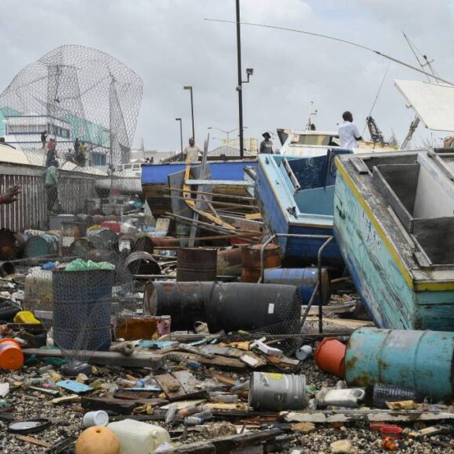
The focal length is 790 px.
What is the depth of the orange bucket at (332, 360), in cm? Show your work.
Edges: (332, 337), (332, 375)
Actual span ≈ 31.1 cm
Apparent span = 375 − 337 = 38 px
Distance from the camera = focal length × actual span / apparent span = 790 × 31.1 / 38 = 646.6 cm
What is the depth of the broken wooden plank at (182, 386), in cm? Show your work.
Edges: (153, 377), (205, 391)
Actual span ≈ 41.3 cm
Apparent span = √((205 − 153)² + (391 − 377)²) = 54 px
Distance from the camera = focal length × actual span / apparent span = 790 × 41.3 / 54 = 604.2 cm
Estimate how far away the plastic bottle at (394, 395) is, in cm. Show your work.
Edges: (371, 393), (417, 399)
Actual span ≈ 32.3 cm
Apparent span = √((417 − 371)² + (399 − 393)²) = 46 px
Distance from the camera = focal length × actual span / apparent span = 790 × 32.3 / 46 = 554.7 cm
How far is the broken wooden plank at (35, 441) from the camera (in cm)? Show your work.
Edges: (15, 435), (50, 447)
Actual span ≈ 23.4 cm
Apparent span = √((50 − 15)² + (447 − 435)²) = 37 px
Distance from the camera = focal length × actual span / apparent span = 790 × 23.4 / 37 = 499.6 cm
